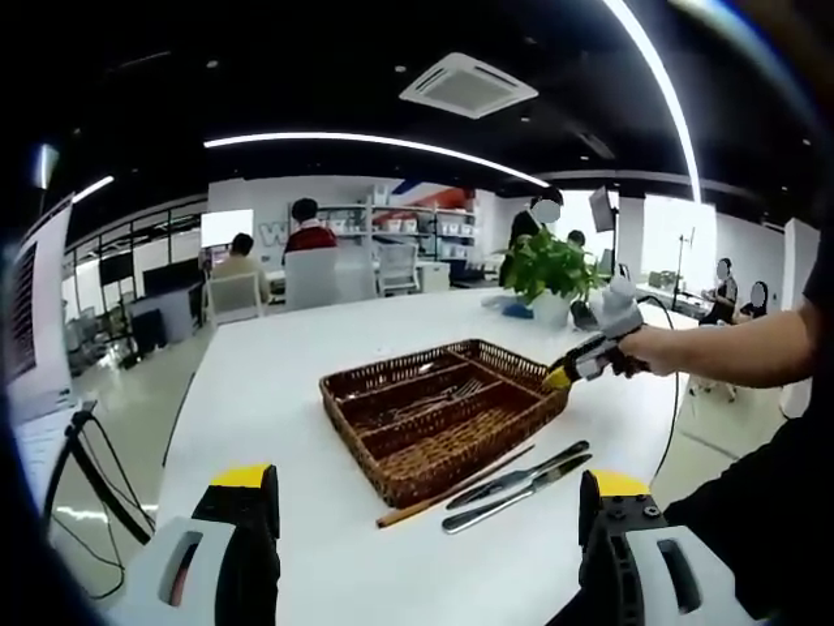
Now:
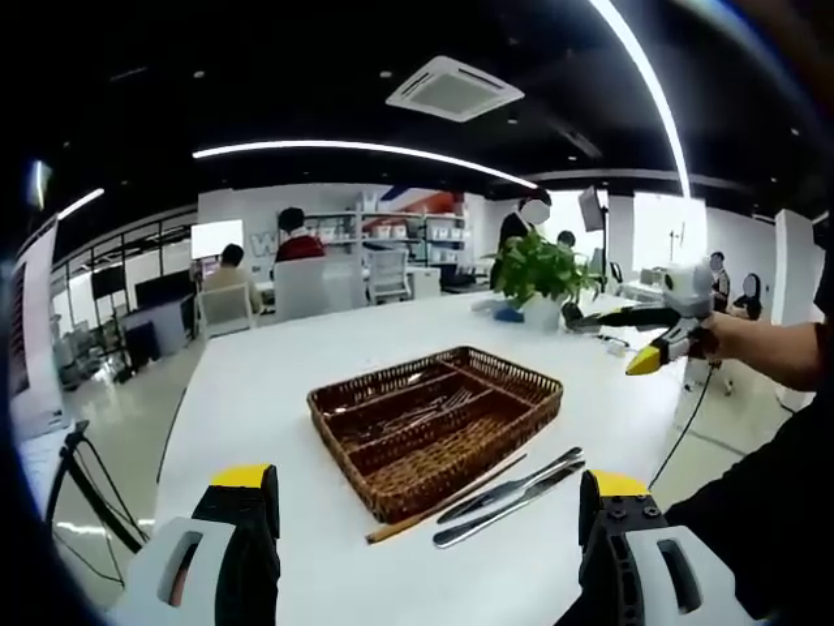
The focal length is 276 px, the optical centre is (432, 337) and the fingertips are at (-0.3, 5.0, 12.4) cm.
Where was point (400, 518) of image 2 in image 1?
[410, 503]
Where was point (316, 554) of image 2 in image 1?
[325, 539]
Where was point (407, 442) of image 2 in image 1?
[418, 429]
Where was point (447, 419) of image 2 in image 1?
[458, 407]
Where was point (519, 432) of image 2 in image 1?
[528, 423]
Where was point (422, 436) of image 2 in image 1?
[433, 423]
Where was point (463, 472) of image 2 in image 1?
[473, 459]
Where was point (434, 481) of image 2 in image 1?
[445, 467]
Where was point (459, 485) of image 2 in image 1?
[468, 472]
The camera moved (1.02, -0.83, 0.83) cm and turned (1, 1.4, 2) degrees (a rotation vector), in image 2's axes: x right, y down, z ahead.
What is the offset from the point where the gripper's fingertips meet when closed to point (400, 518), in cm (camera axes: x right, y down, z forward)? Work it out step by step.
Match in image 1: (410, 503)
Lens distortion: too large to triangulate
Depth by eye ≈ 24.3 cm
Right of the camera ≈ -3.3 cm
Down from the camera ≈ 18.9 cm
From the fingertips = (right, down, depth) − fingertips = (-3.3, 18.9, 24.3) − (-0.3, 5.0, 12.4) = (-3.0, 13.9, 11.9) cm
If I closed now, would that point be between the fingertips? no
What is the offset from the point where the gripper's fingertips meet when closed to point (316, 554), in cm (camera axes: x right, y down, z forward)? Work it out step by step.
Match in image 1: (325, 539)
Lens distortion: too large to triangulate
Depth by eye ≈ 19.1 cm
Right of the camera ≈ -11.5 cm
Down from the camera ≈ 21.4 cm
From the fingertips = (right, down, depth) − fingertips = (-11.5, 21.4, 19.1) − (-0.3, 5.0, 12.4) = (-11.2, 16.4, 6.7) cm
If I closed now, would that point be between the fingertips? no
